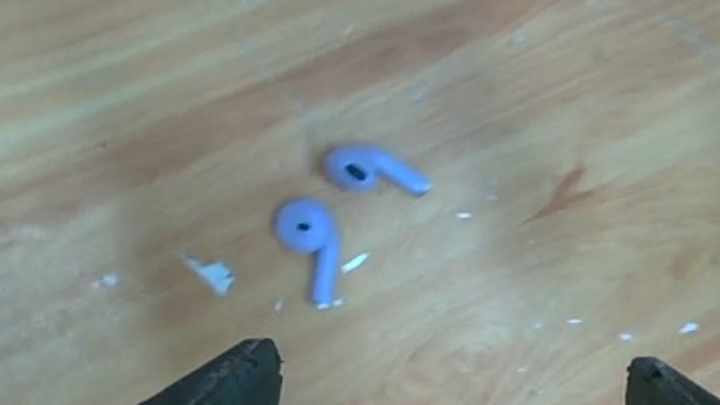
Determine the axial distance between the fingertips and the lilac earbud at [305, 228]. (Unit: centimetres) 7.8
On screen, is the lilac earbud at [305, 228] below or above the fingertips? above
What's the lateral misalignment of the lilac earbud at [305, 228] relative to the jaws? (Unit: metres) 0.044 left
